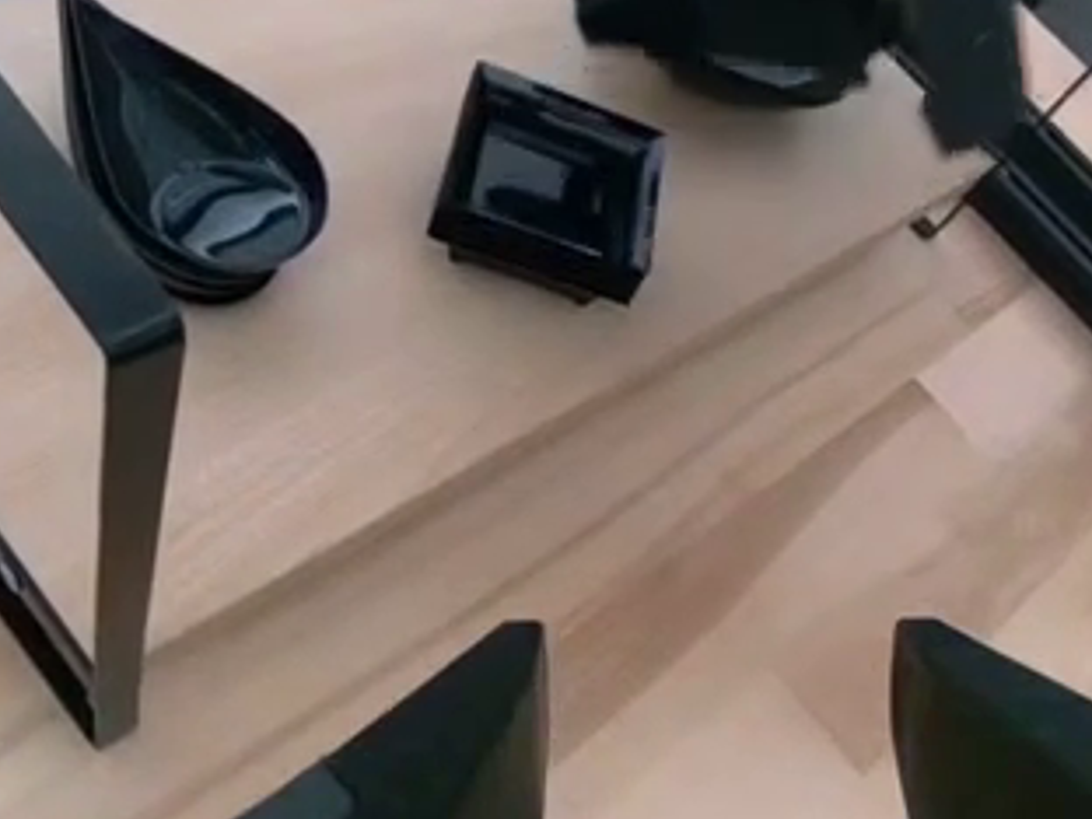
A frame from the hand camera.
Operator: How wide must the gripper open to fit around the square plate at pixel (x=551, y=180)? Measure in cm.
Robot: 6.4 cm
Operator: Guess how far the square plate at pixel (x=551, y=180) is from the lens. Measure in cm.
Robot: 34.6 cm
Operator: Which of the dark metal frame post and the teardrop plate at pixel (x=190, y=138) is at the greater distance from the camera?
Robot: the teardrop plate
